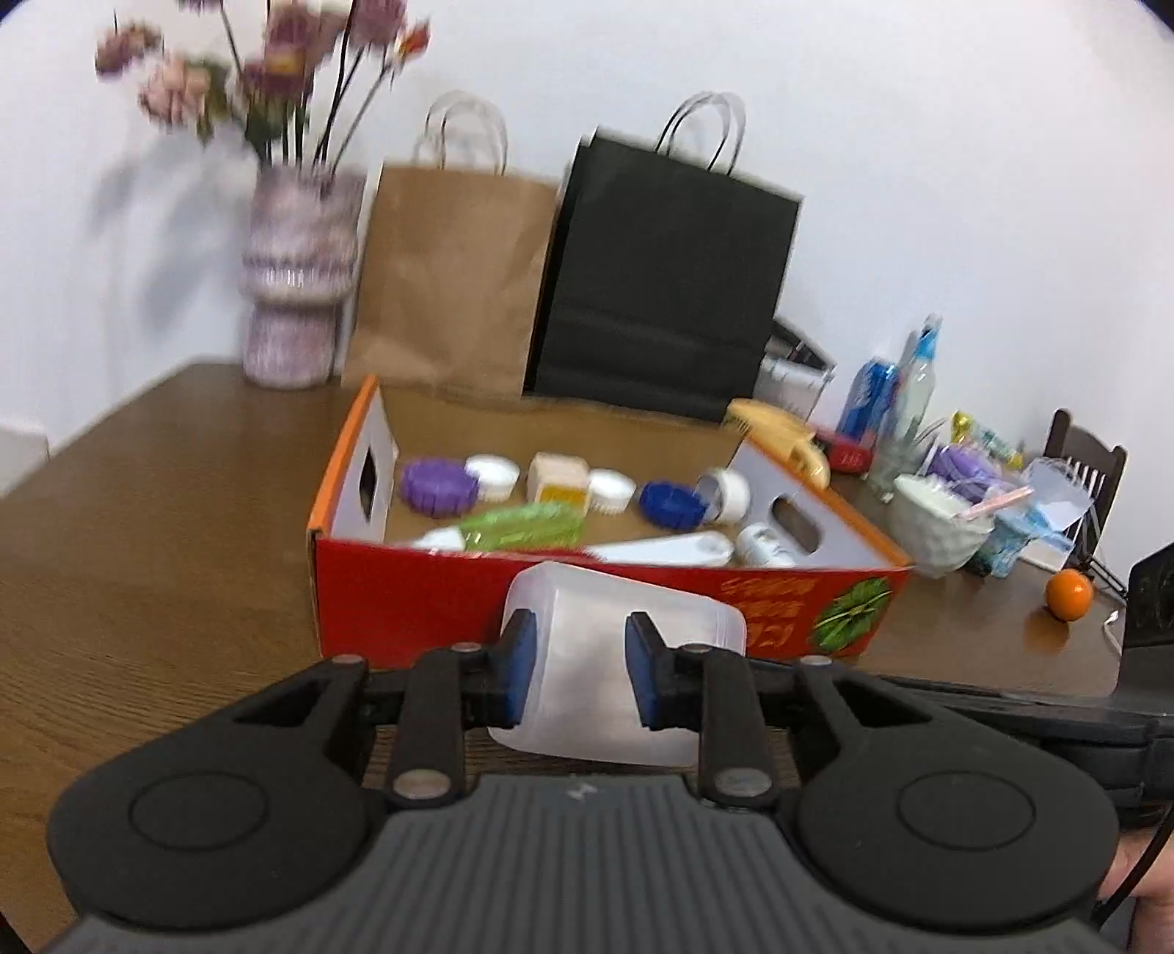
**narrower than 9 cm, the purple lid at (434, 485)?**
Yes

**How far away does the box at (393, 601) sit from the point where this was shot?**
~20.7 cm

